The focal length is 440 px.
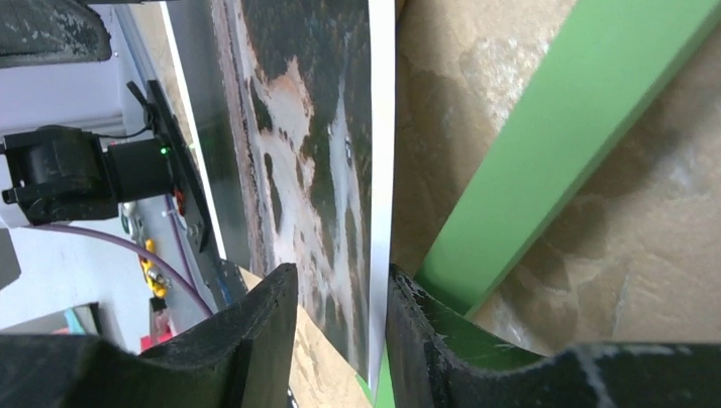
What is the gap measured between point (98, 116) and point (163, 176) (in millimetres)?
374

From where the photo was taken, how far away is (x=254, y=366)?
0.240ft

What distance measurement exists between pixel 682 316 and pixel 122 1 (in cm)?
24.3

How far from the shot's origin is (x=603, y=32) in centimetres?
8.0

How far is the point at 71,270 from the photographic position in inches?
76.95

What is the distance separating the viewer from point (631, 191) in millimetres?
102

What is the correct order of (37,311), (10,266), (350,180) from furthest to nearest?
(37,311), (10,266), (350,180)

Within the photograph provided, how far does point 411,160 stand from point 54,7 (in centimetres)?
12.3

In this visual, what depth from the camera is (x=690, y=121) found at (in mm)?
89

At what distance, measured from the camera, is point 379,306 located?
0.156 metres

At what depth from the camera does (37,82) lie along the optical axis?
0.617m

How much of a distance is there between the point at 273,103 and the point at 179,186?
0.284 meters

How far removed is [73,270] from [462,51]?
7.548ft

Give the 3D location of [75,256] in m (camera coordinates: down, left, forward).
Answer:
(0.238, 1.308, 1.948)

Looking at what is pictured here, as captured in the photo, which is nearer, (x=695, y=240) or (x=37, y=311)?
(x=695, y=240)

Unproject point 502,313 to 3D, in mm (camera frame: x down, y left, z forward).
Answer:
(35, -45, 143)

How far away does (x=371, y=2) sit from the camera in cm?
13.8

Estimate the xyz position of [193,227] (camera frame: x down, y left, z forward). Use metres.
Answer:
(0.024, 0.172, 0.444)

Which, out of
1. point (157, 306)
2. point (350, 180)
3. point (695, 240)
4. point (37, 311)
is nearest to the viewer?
point (695, 240)

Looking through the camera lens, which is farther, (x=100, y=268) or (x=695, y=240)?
(x=100, y=268)

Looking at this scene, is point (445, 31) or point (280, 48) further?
point (280, 48)

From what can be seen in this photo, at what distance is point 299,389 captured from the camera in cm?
32.0

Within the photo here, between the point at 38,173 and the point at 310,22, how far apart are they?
13.16 inches
